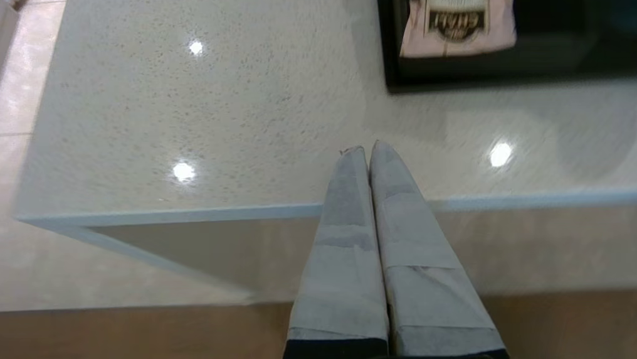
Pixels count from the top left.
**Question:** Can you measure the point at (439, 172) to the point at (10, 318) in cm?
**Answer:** 142.8

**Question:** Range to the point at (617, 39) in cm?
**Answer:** 39.8

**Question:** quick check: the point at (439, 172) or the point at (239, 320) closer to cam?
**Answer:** point at (439, 172)

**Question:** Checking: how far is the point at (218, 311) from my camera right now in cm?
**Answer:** 119.1

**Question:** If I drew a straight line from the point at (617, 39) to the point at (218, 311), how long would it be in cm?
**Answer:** 112.1

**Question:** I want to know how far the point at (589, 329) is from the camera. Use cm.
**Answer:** 108.3

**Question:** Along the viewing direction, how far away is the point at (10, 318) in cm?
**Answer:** 124.7

